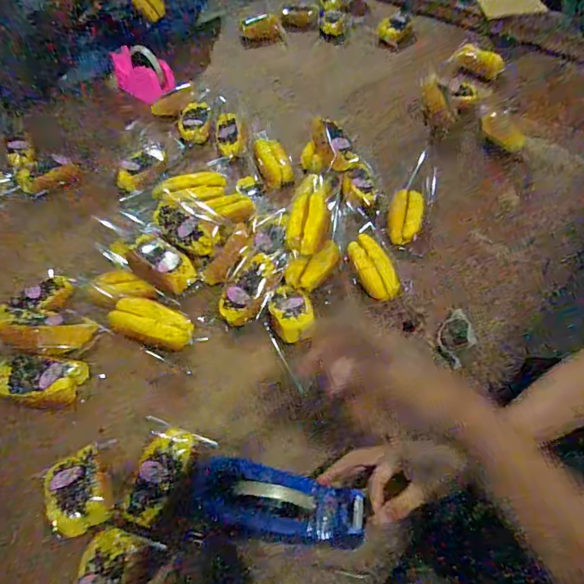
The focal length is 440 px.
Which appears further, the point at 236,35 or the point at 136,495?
the point at 236,35

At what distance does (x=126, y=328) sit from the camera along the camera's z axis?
0.696 m

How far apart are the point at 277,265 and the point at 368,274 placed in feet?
0.509

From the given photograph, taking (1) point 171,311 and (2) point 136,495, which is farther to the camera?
(1) point 171,311

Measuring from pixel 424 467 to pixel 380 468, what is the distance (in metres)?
0.047

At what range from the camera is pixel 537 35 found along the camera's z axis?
1.198 metres

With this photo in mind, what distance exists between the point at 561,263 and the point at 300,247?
45.7 centimetres

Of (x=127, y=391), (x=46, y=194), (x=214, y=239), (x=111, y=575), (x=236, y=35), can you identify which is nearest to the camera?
(x=111, y=575)

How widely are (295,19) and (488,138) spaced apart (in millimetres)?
764

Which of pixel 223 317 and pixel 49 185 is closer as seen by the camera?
pixel 223 317

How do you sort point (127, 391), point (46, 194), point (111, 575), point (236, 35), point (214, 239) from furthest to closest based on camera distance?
point (236, 35), point (46, 194), point (214, 239), point (127, 391), point (111, 575)

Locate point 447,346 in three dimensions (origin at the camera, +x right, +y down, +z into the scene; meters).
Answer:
(0.245, 0.085, 0.692)

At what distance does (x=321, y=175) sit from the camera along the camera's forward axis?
86.1 cm

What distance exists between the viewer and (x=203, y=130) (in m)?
0.986

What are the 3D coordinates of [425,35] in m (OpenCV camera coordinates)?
(0.387, -0.741, 1.270)

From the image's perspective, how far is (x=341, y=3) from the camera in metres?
1.358

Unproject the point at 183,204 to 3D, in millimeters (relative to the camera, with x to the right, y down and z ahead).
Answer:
(-185, -149, 748)

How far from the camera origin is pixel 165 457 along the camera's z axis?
1.829ft

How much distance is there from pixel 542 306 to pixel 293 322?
412mm

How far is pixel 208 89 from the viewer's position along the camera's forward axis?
1.060 m

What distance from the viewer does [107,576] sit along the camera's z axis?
49.6 centimetres

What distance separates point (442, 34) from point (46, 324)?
4.237 ft

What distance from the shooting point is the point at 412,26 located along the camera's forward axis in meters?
1.306
